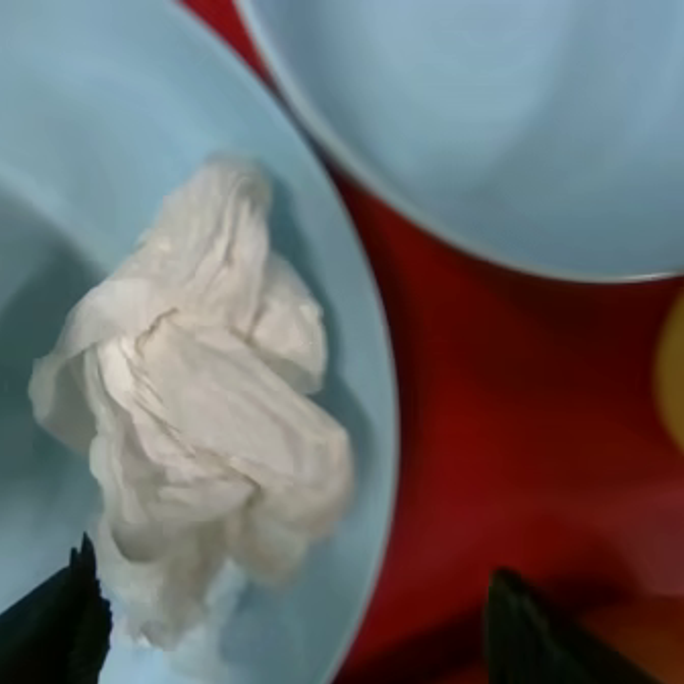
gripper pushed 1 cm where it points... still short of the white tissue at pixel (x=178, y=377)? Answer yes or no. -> Yes.
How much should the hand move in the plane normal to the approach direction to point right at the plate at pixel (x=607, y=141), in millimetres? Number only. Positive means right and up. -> 68, 54
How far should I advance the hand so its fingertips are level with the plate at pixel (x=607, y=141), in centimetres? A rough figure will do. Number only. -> 8
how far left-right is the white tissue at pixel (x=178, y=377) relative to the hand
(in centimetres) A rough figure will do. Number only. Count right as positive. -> -2
